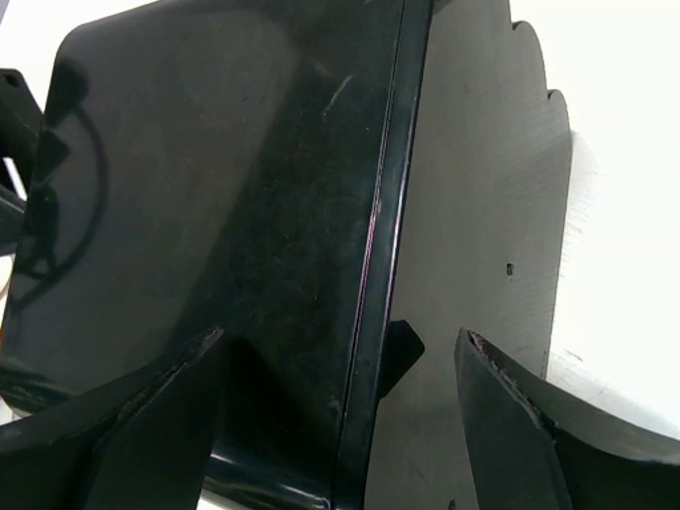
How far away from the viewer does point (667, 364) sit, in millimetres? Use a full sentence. From where the picture was taken, point (667, 364) is about 240 mm away.
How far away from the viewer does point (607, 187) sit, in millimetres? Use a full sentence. From where the picture was taken, point (607, 187) is about 271 mm away.
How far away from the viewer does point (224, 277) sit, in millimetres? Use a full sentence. From where the picture was taken, point (224, 277) is about 156 mm away.
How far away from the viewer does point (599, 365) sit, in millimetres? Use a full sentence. From where the picture was taken, point (599, 365) is about 257 mm away.
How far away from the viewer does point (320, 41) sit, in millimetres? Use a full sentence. From where the picture was taken, point (320, 41) is about 151 mm away.
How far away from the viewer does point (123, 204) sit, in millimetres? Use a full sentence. From where the picture was taken, point (123, 204) is about 192 mm away.
